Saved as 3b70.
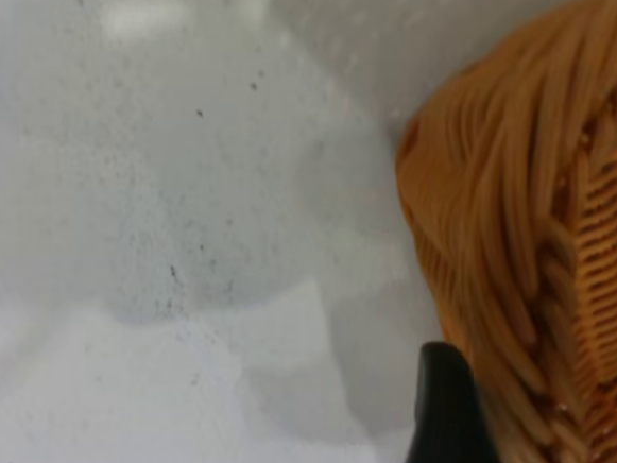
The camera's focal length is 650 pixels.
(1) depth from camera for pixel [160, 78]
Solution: 0.155 m.
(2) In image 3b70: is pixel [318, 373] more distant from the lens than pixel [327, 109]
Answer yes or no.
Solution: Yes.
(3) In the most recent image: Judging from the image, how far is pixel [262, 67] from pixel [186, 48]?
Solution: 0.019 m.
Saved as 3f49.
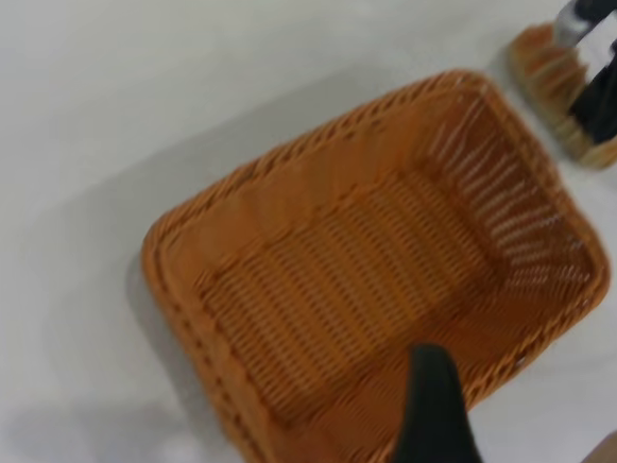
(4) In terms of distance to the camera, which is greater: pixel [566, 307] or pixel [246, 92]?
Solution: Pixel [246, 92].
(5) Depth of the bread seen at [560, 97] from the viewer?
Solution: 0.572 m.
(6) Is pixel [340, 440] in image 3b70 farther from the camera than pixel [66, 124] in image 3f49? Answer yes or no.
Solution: No.
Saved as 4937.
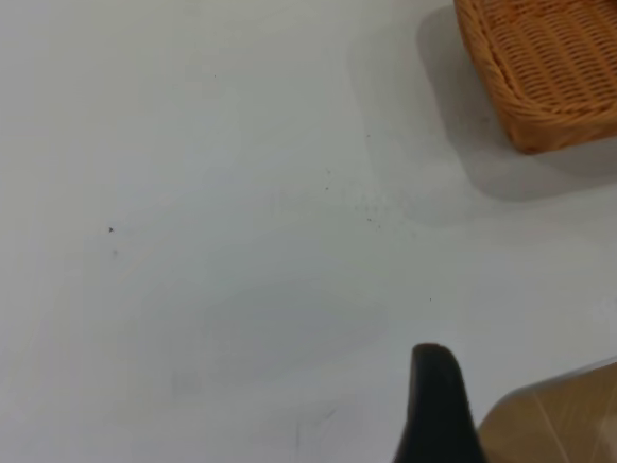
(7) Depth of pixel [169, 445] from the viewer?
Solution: 0.415 m.
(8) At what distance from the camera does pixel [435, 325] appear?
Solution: 0.438 m.
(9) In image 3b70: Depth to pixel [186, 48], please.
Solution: 0.154 m.
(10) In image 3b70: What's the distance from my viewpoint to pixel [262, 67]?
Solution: 0.162 m.
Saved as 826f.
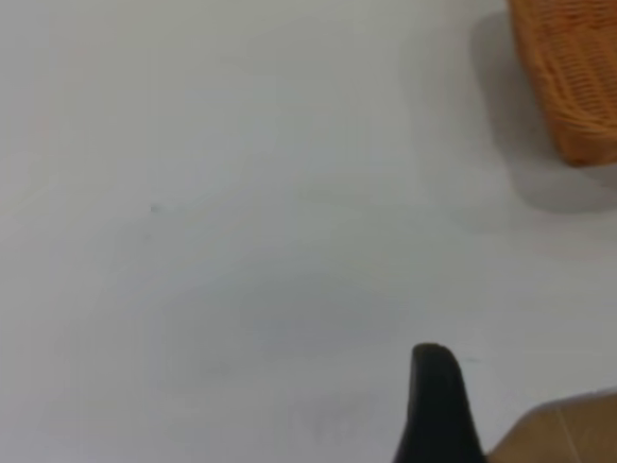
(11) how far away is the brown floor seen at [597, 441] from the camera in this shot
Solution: 0.984 m.
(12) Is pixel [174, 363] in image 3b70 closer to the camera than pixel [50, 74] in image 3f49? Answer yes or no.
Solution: Yes.
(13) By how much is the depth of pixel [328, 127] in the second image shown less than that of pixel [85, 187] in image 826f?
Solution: 0.071 m.
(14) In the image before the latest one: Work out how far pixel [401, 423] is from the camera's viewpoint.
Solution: 0.096 m.
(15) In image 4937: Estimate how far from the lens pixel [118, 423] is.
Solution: 0.424 m.
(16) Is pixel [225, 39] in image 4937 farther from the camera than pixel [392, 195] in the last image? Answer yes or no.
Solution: Yes.
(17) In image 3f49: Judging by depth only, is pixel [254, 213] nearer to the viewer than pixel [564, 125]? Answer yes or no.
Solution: Yes.
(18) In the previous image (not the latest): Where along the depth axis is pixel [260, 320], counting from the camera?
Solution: 0.448 m.
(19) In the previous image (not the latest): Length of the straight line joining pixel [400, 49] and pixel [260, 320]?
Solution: 0.264 m.
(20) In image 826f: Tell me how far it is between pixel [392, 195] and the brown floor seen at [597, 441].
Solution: 0.715 m.
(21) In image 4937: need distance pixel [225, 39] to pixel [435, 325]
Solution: 0.304 m.
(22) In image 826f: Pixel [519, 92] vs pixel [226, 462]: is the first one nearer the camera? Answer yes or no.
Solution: No.
